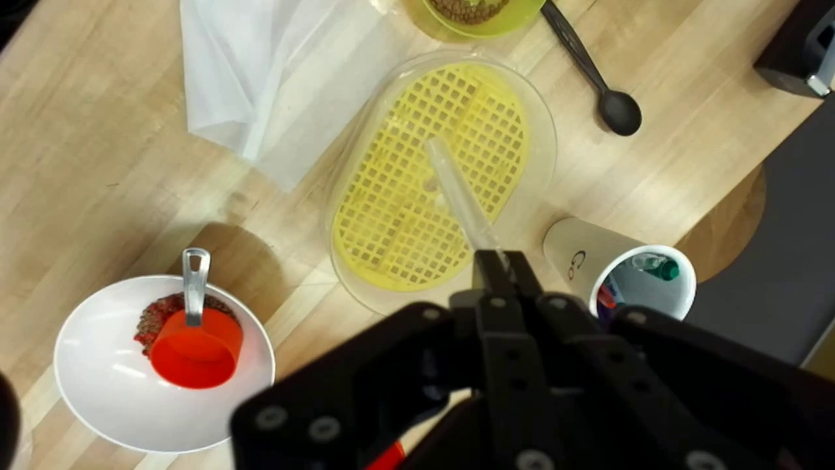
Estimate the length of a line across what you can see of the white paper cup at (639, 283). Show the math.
True size: about 13.7 cm
Opposite edges: (545, 254), (693, 300)
Apparent size = sqrt((693 - 545)^2 + (300 - 254)^2) = 155 px
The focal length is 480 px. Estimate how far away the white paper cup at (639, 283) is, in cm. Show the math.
Distance from the camera = focal length * true size / apparent size = 480 * 13.7 / 155 = 42.4 cm
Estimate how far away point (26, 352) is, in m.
0.46
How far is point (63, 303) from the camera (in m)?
0.45
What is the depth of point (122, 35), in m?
0.39
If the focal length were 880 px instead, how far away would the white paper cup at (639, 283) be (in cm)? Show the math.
Distance from the camera = focal length * true size / apparent size = 880 * 13.7 / 155 = 77.8 cm
